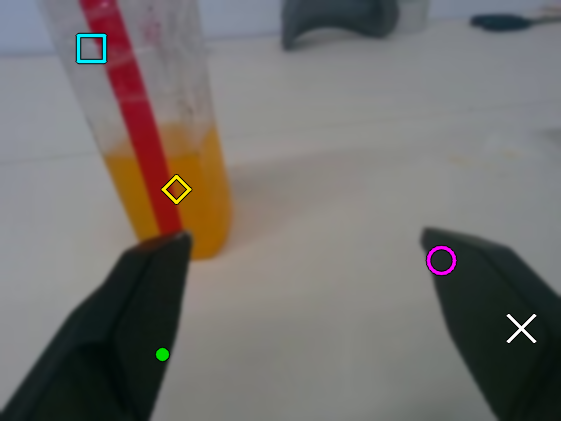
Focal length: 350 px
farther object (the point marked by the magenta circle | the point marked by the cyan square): the point marked by the cyan square
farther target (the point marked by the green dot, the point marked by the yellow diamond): the point marked by the yellow diamond
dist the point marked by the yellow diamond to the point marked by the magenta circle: 11.4 cm
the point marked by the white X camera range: 6.2 cm
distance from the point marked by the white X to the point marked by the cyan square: 15.0 cm
